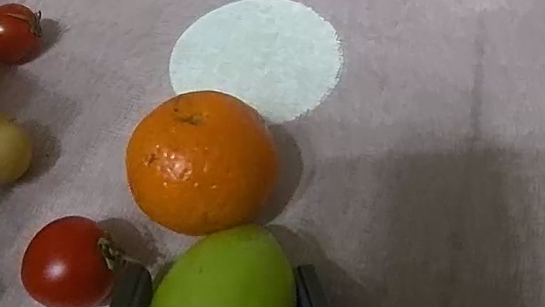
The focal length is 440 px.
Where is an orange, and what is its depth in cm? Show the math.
Position in the image: (200, 157)
Opposite edges: (127, 180), (273, 144)
Span in the image = √((273 - 127)² + (180 - 144)²) = 150 px
True span ≈ 4.2 cm
Distance = focal length × true span / span in the image = 440 × 4.2 / 150 = 12.3 cm
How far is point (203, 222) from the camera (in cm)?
11.7
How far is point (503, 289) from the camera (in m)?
0.098
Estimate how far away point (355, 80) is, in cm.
16.1
